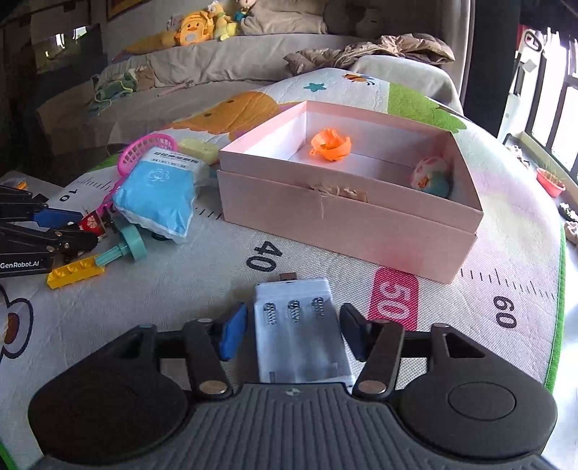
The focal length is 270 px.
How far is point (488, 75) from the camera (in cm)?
73.3
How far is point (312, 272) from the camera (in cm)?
19.9
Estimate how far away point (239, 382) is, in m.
0.131
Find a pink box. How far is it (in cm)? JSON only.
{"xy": [400, 227], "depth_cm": 17.2}
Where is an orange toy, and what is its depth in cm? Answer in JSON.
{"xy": [334, 147], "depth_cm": 31.8}
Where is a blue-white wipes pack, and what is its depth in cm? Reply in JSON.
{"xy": [157, 196], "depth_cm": 19.2}
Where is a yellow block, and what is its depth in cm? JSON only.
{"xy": [81, 270], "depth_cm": 17.7}
